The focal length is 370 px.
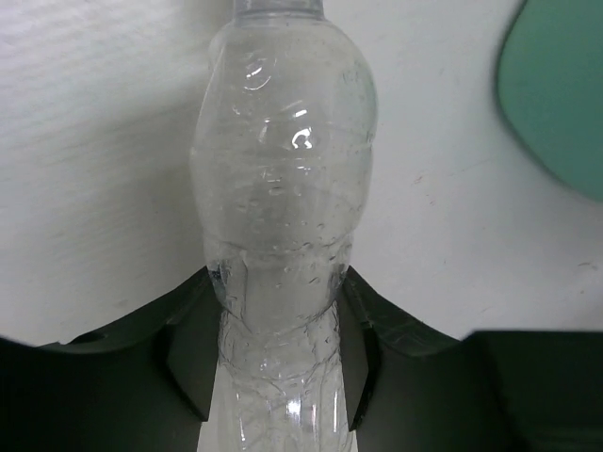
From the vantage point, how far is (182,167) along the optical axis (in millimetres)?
170

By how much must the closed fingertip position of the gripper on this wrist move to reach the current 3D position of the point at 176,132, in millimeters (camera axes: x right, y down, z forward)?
(-47, -60, 14)

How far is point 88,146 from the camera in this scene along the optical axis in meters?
0.153

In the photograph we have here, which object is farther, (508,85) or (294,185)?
(508,85)

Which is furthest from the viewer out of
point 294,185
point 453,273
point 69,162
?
point 453,273

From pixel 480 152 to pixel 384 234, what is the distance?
0.082 m

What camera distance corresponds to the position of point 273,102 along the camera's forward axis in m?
0.129

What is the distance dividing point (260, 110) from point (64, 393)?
0.103 meters

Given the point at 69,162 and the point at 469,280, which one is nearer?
the point at 69,162

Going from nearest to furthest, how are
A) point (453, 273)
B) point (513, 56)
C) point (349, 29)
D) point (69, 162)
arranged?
point (69, 162) → point (349, 29) → point (513, 56) → point (453, 273)

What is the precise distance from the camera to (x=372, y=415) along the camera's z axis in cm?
7.6

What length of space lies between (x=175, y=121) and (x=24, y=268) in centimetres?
9.3

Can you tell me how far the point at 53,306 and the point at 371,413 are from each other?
6.35 inches

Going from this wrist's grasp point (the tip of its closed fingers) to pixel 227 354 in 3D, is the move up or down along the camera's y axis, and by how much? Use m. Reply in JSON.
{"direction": "down", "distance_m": 0.034}

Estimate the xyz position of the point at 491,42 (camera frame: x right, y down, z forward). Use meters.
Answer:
(0.112, -0.106, 0.208)

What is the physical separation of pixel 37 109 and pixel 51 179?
2.8 cm

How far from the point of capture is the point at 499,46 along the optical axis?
0.693 ft

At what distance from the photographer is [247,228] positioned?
5.20 inches

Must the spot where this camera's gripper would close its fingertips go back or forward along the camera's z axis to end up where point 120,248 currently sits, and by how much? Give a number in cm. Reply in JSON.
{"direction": "forward", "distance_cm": 2.4}

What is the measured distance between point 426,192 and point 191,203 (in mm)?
144

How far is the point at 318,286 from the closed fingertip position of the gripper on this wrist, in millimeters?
17

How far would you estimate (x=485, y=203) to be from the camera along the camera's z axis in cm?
25.7

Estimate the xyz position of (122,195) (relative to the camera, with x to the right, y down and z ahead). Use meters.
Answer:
(-0.077, -0.015, 0.165)

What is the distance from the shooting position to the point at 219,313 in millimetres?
131

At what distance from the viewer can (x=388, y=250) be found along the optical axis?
0.239m

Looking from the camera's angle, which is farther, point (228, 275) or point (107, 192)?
point (107, 192)

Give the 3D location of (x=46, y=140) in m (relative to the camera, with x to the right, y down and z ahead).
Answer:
(-0.099, -0.036, 0.146)
